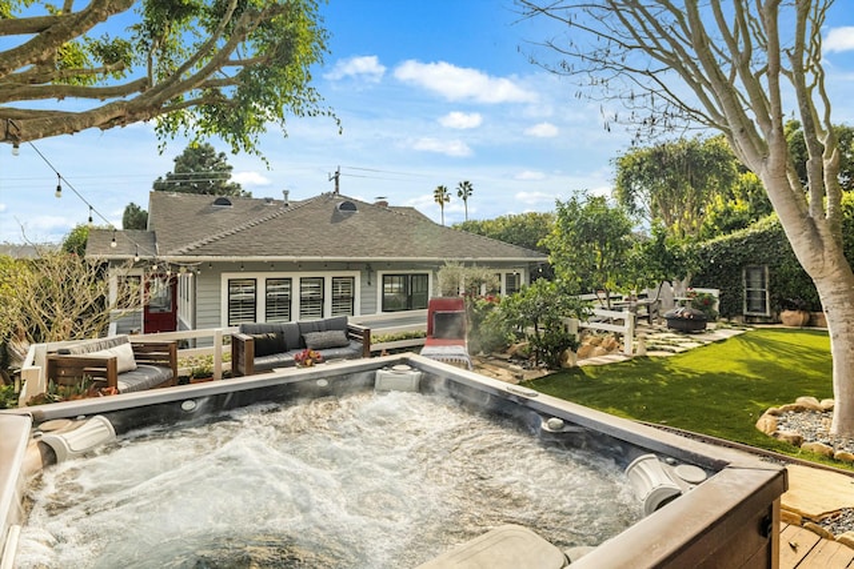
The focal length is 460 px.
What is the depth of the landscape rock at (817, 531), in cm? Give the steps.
Opposite edges: (804, 523), (834, 539)
Physical size: about 21.2 cm
Size in the image = sqrt((834 - 804)^2 + (539 - 523)^2) = 34 px
Distance from the camera = focal length * physical size / size in the image = 460 * 21.2 / 34 = 286.8 cm
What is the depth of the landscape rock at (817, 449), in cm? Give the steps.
Opposite edges: (801, 445), (834, 453)
Physical size: about 29.9 cm
Size in the image = sqrt((834 - 801)^2 + (453 - 445)^2) = 34 px
Distance from the camera = focal length * physical size / size in the image = 460 * 29.9 / 34 = 404.5 cm
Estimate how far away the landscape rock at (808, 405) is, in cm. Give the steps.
Opposite edges: (794, 403), (826, 406)
Physical size: about 35.4 cm
Size in the image = sqrt((826 - 794)^2 + (406 - 403)^2) = 32 px
Distance from the camera = focal length * physical size / size in the image = 460 * 35.4 / 32 = 508.9 cm
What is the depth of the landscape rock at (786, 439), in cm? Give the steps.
Opposite edges: (774, 433), (803, 442)
Physical size: about 28.8 cm
Size in the image = sqrt((803 - 774)^2 + (442 - 433)^2) = 30 px
Distance from the camera = focal length * physical size / size in the image = 460 * 28.8 / 30 = 441.6 cm
